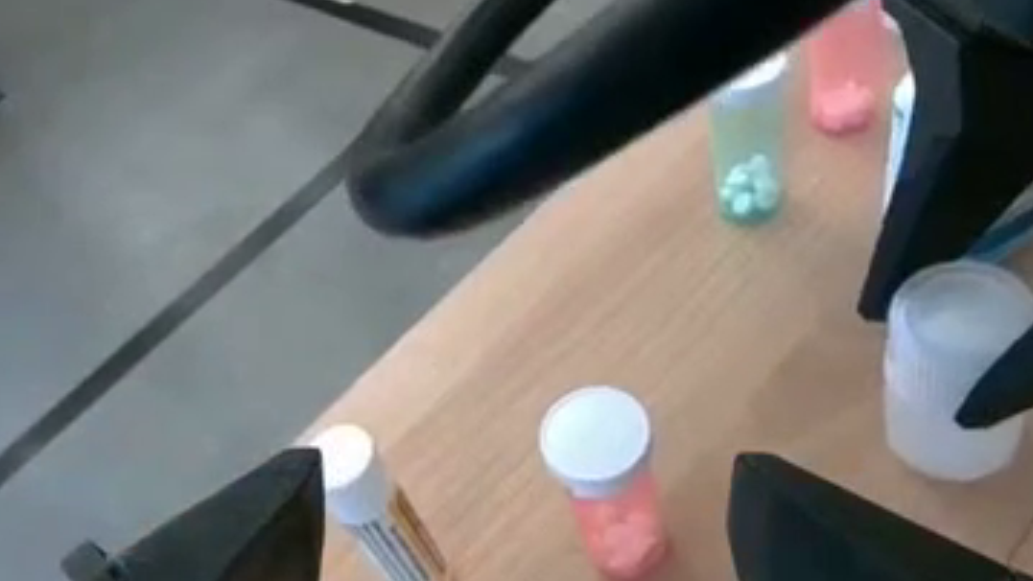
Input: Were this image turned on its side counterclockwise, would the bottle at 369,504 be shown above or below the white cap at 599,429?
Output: below
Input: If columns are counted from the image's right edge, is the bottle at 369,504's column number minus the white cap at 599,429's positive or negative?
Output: positive
